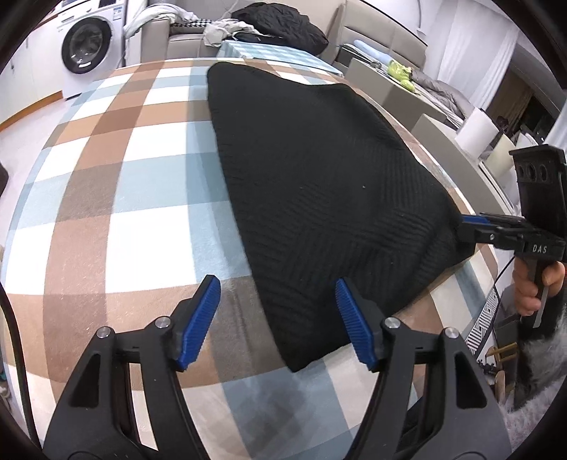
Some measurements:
depth of the spot at (147, 143)
Tell me briefly.
I'd say 215 mm.
depth of the black knitted garment at (319, 184)
Tell me briefly.
I'd say 206 mm.
depth of the spot at (145, 205)
Tell me briefly.
I'd say 170 mm.
depth of the spot at (308, 164)
Tell me briefly.
I'd say 220 mm.
depth of the spot at (326, 291)
Tell me briefly.
I'd say 150 mm.
depth of the spot at (241, 140)
Tell me briefly.
I'd say 221 mm.
distance from camera to the spot at (353, 53)? Tell me briefly.
Maybe 2011 mm.
What's the depth to the spot at (350, 136)? Tell me briefly.
Looks like 277 mm.
